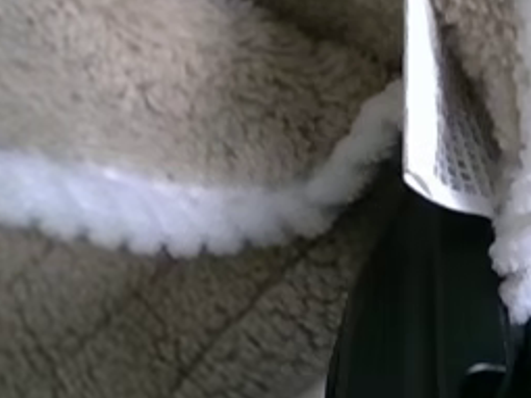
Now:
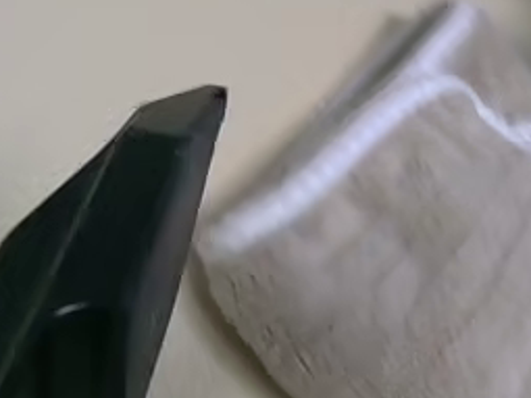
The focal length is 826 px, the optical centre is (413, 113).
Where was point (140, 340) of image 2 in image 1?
on the gripper
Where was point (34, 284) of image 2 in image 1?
on the gripper
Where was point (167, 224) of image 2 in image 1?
on the gripper
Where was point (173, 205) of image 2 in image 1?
on the gripper
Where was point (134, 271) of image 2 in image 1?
on the gripper
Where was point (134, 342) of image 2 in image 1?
on the gripper
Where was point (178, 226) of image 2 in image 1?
on the gripper
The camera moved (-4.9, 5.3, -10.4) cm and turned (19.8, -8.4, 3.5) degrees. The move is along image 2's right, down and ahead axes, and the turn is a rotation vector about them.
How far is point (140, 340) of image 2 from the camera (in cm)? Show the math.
Same point in image 1: it moves with the camera, so can't triangulate
Depth by eye ≈ 8.3 cm
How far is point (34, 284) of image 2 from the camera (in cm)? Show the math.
Same point in image 1: it moves with the camera, so can't triangulate
Depth by eye ≈ 7.7 cm
